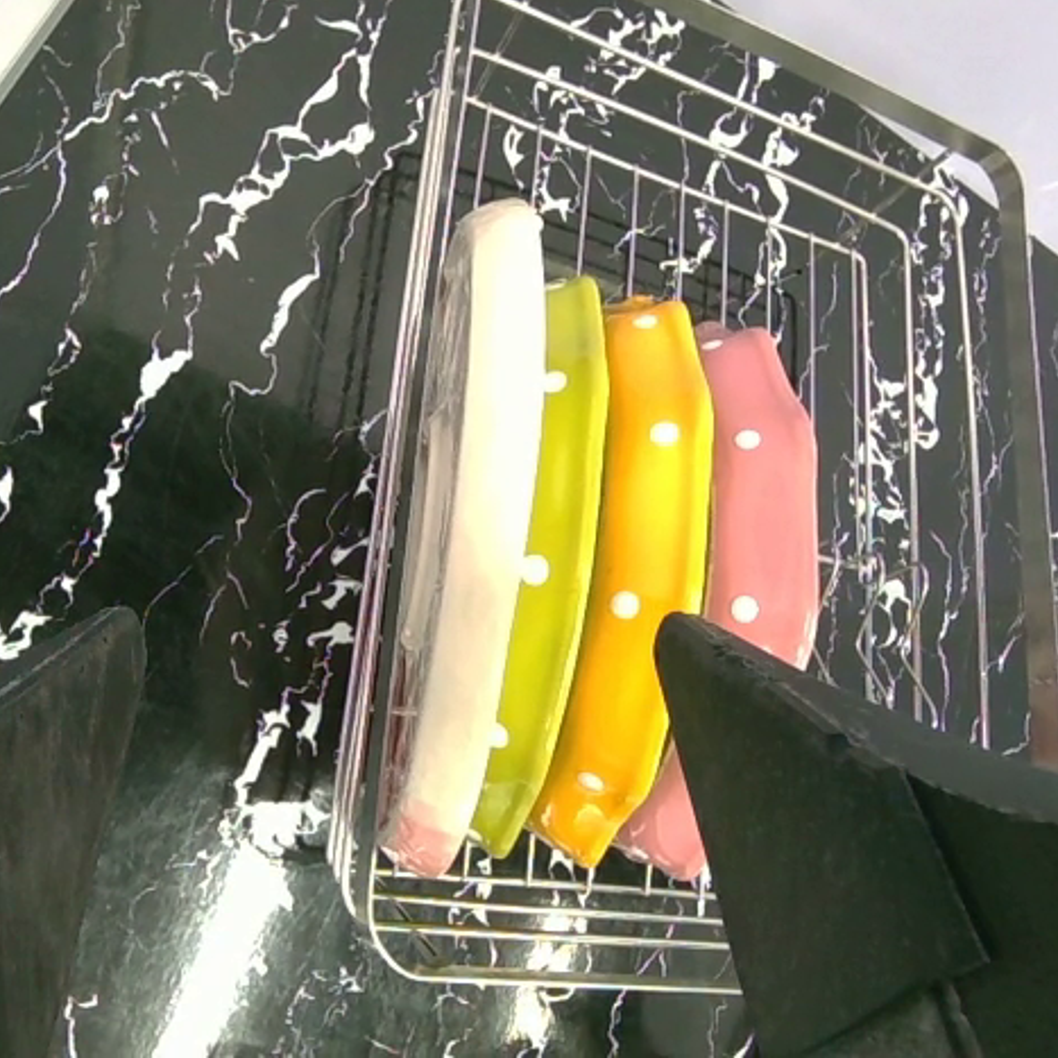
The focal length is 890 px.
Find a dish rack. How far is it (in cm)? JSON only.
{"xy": [619, 116], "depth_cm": 50.7}
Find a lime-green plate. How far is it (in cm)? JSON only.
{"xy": [578, 388], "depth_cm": 22.4}
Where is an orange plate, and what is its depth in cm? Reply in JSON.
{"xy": [649, 572], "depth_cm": 22.3}
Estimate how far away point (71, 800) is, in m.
0.117
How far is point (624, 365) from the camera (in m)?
0.246
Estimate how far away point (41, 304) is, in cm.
36.6
